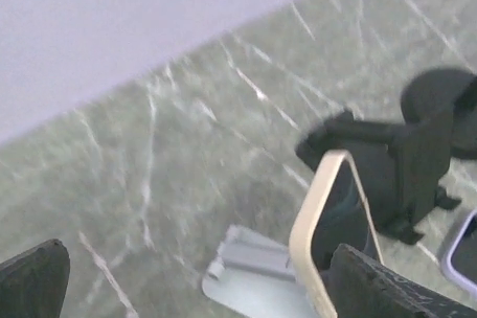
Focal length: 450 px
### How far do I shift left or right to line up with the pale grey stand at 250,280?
Should be 3cm to the right.

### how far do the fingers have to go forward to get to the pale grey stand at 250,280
9cm from the fingertips.

